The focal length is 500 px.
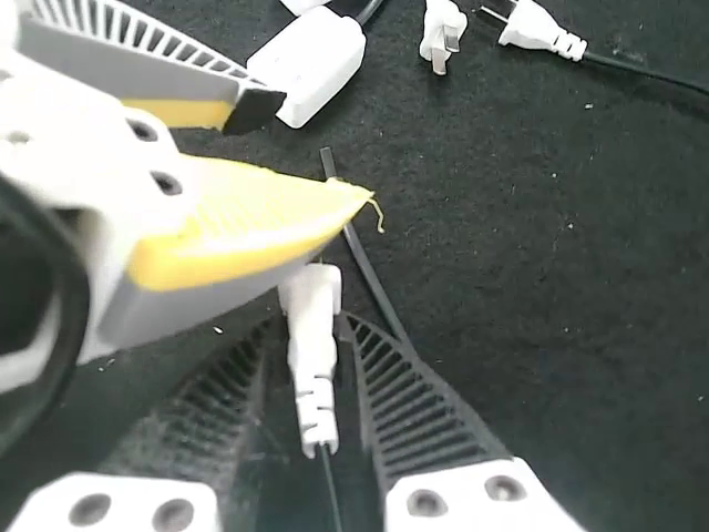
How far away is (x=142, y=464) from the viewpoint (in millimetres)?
78

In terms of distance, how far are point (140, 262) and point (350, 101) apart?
0.591 feet

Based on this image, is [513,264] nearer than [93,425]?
No

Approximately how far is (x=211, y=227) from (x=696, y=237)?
0.228 meters

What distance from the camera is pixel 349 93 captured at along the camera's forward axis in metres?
0.229

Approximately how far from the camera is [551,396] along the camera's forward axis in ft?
0.649

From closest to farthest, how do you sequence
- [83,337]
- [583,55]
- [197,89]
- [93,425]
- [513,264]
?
1. [83,337]
2. [197,89]
3. [93,425]
4. [513,264]
5. [583,55]

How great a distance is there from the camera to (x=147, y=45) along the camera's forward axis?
0.107 meters

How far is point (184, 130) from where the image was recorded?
0.218m

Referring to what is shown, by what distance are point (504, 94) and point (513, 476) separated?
200 millimetres

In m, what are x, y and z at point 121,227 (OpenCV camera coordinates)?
(-0.028, -0.004, 0.062)

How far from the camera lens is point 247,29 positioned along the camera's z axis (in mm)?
233

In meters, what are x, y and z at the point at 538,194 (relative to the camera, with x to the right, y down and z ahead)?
(0.084, -0.028, 0.223)

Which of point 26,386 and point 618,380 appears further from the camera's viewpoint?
point 618,380

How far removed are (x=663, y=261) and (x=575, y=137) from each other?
0.066 meters

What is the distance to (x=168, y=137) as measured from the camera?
73 mm

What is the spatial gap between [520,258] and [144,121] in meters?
0.176

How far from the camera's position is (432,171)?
0.222 meters

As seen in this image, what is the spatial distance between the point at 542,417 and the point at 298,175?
0.138 m

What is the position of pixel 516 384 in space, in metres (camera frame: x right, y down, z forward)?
(0.066, 0.049, 0.198)

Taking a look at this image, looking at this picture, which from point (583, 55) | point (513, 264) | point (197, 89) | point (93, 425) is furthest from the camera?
point (583, 55)

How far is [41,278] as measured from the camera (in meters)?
0.064

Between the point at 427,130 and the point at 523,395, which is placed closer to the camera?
the point at 523,395
